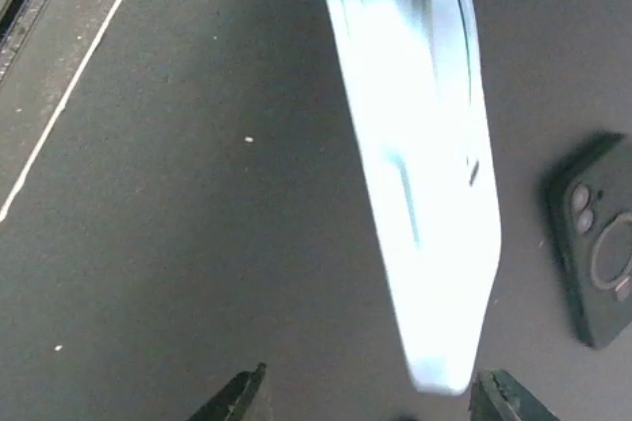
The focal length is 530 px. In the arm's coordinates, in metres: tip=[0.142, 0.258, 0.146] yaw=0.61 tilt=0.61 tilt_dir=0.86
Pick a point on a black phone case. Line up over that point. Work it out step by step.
Black phone case: at (604, 168)
Spot straight below the gripper: (171, 207)
Gap right in the image ≈ 0.252 m
Gap up in the image ≈ -0.015 m (measured parallel to the ground, though from here the point appears above the landing spot)
Image right, in the arm's axes = (cos(yaw), sin(yaw)) = (cos(0.61), sin(0.61)) = (0.820, 0.573)
Image up, in the arm's axes = (-sin(yaw), cos(yaw)) = (-0.573, 0.820)
Move = gap right × image right + gap up × image up = 0.252 × (0.820, 0.573) + (-0.015) × (-0.573, 0.820) = (0.215, 0.132) m
New position = tip + move = (0.142, 0.258) + (0.215, 0.132) = (0.357, 0.390) m
Length of the move = √(0.215² + 0.132²) = 0.252 m
Lined up before the move (within 0.02 m)? 0.252 ≥ 0.02, so no
